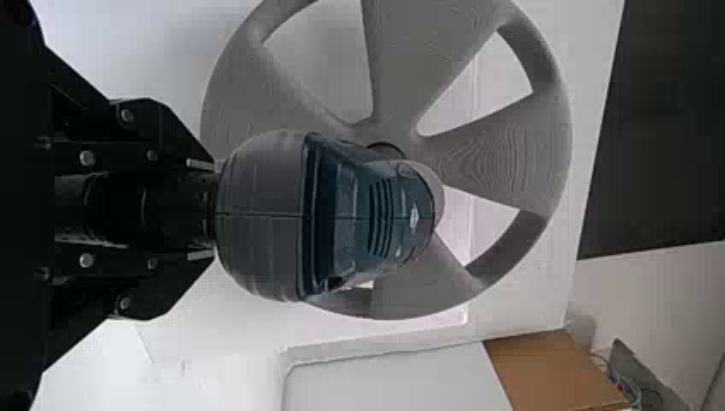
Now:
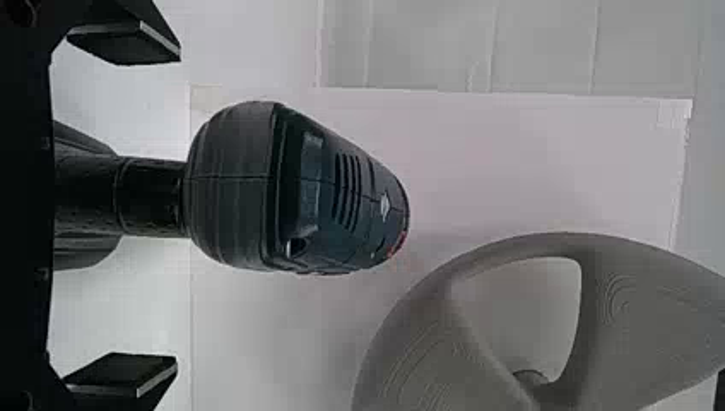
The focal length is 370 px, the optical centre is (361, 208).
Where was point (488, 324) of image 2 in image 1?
[327, 89]
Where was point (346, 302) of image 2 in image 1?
[194, 91]
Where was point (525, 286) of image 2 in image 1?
[355, 47]
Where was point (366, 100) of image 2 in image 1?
out of view
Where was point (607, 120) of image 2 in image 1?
out of view
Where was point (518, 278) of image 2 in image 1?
[347, 40]
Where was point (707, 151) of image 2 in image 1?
out of view
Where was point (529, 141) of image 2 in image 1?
out of view
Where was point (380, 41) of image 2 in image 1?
out of view
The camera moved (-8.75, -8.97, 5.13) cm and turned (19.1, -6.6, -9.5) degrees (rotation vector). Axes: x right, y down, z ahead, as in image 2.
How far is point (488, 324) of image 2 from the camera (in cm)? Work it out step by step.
In image 1: (327, 89)
Lens distortion: small
Without the rotation = (327, 89) rotated by (-19.1, 6.6, 9.5) degrees = (380, 216)
Parallax in x = 380 − 488 = -108 px
Pixels from centre = 380 − 361 = 19 px
Depth = (focal length × move right − pixels from centre × move ahead) ÷ parallax = (370 × (-8.75) − 19 × 5.13) ÷ (-108) = (-3237.5 − 97.47) ÷ (-108) = -3334.97 ÷ (-108) = 30.9 cm
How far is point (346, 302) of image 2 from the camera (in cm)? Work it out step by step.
In image 1: (194, 91)
Lens distortion: small
Without the rotation = (194, 91) rotated by (-19.1, 6.6, 9.5) degrees = (260, 200)
Parallax in y = 200 − 302 = -102 px
Pixels from centre = 200 − 208 = -8 px
Depth = (focal length × move down − pixels from centre × move ahead) ÷ parallax = (370 × (-8.97) − (-8) × 5.13) ÷ (-102) = (-3318.9 − (-41.04)) ÷ (-102) = -3277.86 ÷ (-102) = 32.1 cm
